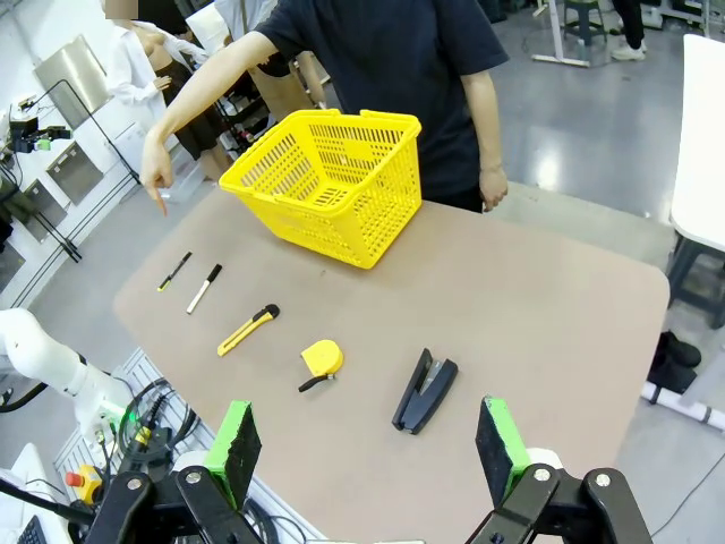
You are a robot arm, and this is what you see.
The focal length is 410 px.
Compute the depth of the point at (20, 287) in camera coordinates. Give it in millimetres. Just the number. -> 3206
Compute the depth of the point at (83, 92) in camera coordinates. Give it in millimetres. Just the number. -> 3191
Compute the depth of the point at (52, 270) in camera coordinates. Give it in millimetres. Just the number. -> 3484
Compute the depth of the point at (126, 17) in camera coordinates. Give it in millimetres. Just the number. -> 1701
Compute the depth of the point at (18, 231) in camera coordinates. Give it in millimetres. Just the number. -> 3049
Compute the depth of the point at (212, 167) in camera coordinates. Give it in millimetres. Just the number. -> 2419
